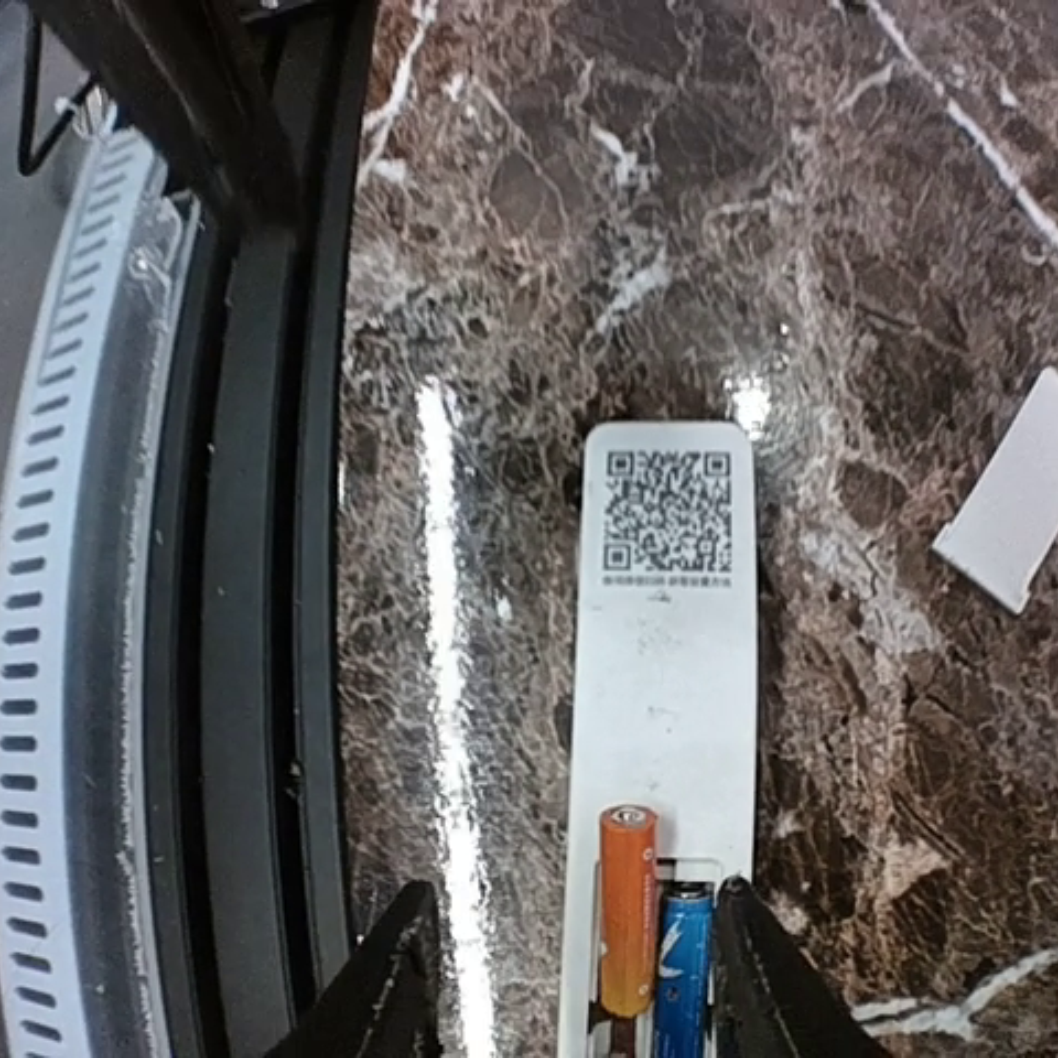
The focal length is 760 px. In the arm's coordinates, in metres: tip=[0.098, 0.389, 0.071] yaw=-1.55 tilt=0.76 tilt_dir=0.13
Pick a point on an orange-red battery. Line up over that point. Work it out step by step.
Orange-red battery: at (629, 825)
Where the gripper would land: (595, 877)
Error right in the image ≈ 0.006 m
Error up in the image ≈ 0.010 m
Image right, in the arm's axes = (cos(yaw), sin(yaw)) = (cos(-1.55), sin(-1.55)) = (0.021, -1.000)
Image up, in the arm's axes = (-sin(yaw), cos(yaw)) = (1.000, 0.021)
Move = error right × image right + error up × image up = 0.006 × (0.021, -1.000) + 0.010 × (1.000, 0.021) = (0.010, -0.006) m
Goal = tip + move = (0.098, 0.389) + (0.010, -0.006) = (0.108, 0.383) m
Length of the move = √(0.010² + (-0.006)²) = 0.012 m
Lined up to begin with (within 0.02 m)? 0.012 < 0.02, so yes
